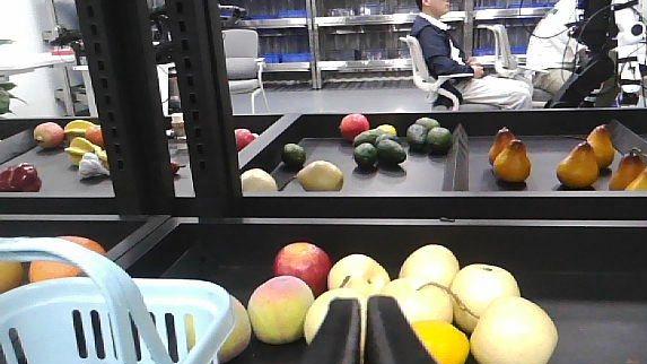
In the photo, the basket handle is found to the left of the gripper.
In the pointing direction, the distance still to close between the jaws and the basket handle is 0.15 meters.
